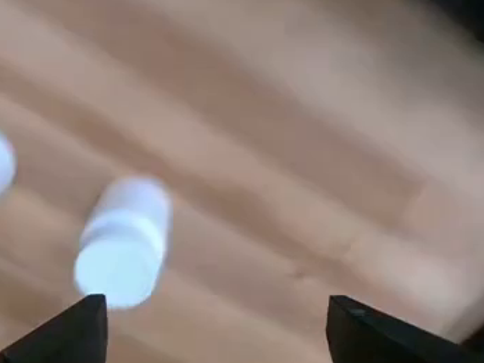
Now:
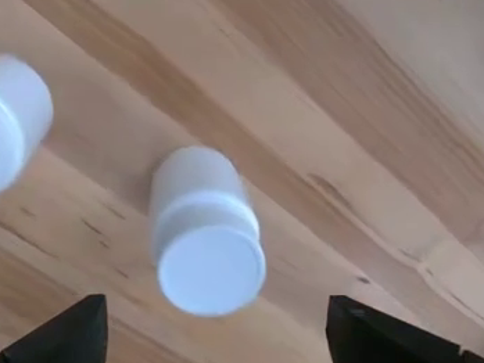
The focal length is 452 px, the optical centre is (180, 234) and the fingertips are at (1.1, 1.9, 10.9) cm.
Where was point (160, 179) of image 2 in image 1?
[100, 202]
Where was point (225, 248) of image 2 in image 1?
[118, 254]
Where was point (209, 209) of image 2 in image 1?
[112, 224]
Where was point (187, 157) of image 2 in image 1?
[120, 184]
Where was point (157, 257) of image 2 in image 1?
[76, 263]
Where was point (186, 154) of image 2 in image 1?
[120, 182]
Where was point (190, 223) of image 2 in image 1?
[95, 237]
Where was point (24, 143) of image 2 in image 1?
out of view
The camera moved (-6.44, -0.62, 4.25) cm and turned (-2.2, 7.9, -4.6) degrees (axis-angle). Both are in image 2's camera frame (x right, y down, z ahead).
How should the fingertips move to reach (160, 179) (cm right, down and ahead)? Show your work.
Match in image 1: (100, 202)
Lens distortion: small
Corrected for the turn = (100, 202) rotated by (2.2, -7.9, 4.6) degrees = (37, 174)
Shift in x = 37 - 160 = -123 px
Pixels from centre = 37 - 180 = -143 px
Depth = (focal length · move right - pixels from centre · move ahead) / shift = (452 · (-6.44) - (-143) · 4.25) / (-123) = (-2910.88 - (-607.75)) / (-123) = -2303.13 / (-123) = 18.7 cm
Right of the camera = (x - centre x) · depth / focal length = (160 - 180) · 18.7 / 452 = -0.8 cm
Down from the camera = (y - centre y) · depth / focal length = (179 - 234) · 18.7 / 452 = -2.3 cm
Offset = (right, down, depth) - fingertips = (-0.8, -2.3, 18.7) - (1.1, 1.9, 10.9) = (-1.9, -4.2, 7.8) cm
Between the fingers? no
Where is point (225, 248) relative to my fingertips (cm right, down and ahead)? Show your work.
Match in image 1: (118, 254)
Lens distortion: small
Corrected for the turn = (118, 254) rotated by (2.2, -7.9, 4.6) degrees = (52, 229)
Shift in x = 52 - 225 = -173 px
Pixels from centre = 52 - 180 = -128 px
Depth = (focal length · move right - pixels from centre · move ahead) / shift = (452 · (-6.44) - (-128) · 4.25) / (-173) = (-2910.88 - (-544)) / (-173) = -2366.88 / (-173) = 13.7 cm
Right of the camera = (x - centre x) · depth / focal length = (225 - 180) · 13.7 / 452 = 1.4 cm
Down from the camera = (y - centre y) · depth / focal length = (248 - 234) · 13.7 / 452 = 0.4 cm
Offset = (right, down, depth) - fingertips = (1.4, 0.4, 13.7) - (1.1, 1.9, 10.9) = (0.3, -1.5, 2.8) cm
Between the fingers? no
